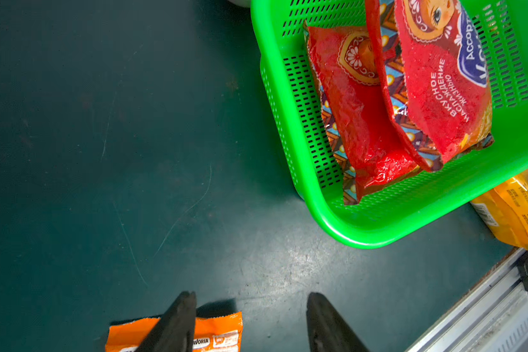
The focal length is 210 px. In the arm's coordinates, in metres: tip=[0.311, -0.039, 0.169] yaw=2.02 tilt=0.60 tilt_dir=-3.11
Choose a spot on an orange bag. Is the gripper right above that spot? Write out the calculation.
Orange bag: pixel (218, 333)
Where the gripper would land: (215, 242)
Offset right in the picture ≈ 0.003 m
Offset up in the picture ≈ -0.091 m
Picture right, in the arm's axes = (cos(yaw), sin(yaw)) = (cos(2.02), sin(2.02)) = (-0.434, 0.901)
Picture up, in the arm's axes = (-sin(yaw), cos(yaw)) = (-0.901, -0.434)
Move = offset right × picture right + offset up × picture up = 0.003 × (-0.434, 0.901) + (-0.091) × (-0.901, -0.434) = (0.081, 0.042) m
New position = tip + move = (0.311, -0.039) + (0.081, 0.042) = (0.392, 0.003) m
Length of the move = √(0.081² + 0.042²) = 0.091 m
Lined up (within 0.02 m)? 0.091 ≥ 0.02, so no
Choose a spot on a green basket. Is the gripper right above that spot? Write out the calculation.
Green basket: pixel (392, 212)
Where the gripper would land: (215, 242)
Offset right in the picture ≈ 0.168 m
Offset up in the picture ≈ 0.033 m
Picture right, in the arm's axes = (cos(yaw), sin(yaw)) = (cos(2.02), sin(2.02)) = (-0.434, 0.901)
Picture up, in the arm's axes = (-sin(yaw), cos(yaw)) = (-0.901, -0.434)
Move = offset right × picture right + offset up × picture up = 0.168 × (-0.434, 0.901) + 0.033 × (-0.901, -0.434) = (-0.103, 0.137) m
New position = tip + move = (0.311, -0.039) + (-0.103, 0.137) = (0.208, 0.098) m
Length of the move = √((-0.103)² + 0.137²) = 0.171 m
Lined up (within 0.02 m)? 0.171 ≥ 0.02, so no
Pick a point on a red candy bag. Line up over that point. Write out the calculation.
Red candy bag: pixel (374, 159)
Where the gripper would land: (215, 242)
Offset right in the picture ≈ 0.167 m
Offset up in the picture ≈ 0.087 m
Picture right, in the arm's axes = (cos(yaw), sin(yaw)) = (cos(2.02), sin(2.02)) = (-0.434, 0.901)
Picture up, in the arm's axes = (-sin(yaw), cos(yaw)) = (-0.901, -0.434)
Move = offset right × picture right + offset up × picture up = 0.167 × (-0.434, 0.901) + 0.087 × (-0.901, -0.434) = (-0.151, 0.113) m
New position = tip + move = (0.311, -0.039) + (-0.151, 0.113) = (0.160, 0.074) m
Length of the move = √((-0.151)² + 0.113²) = 0.189 m
Lined up to begin with (within 0.02 m)? 0.189 ≥ 0.02, so no
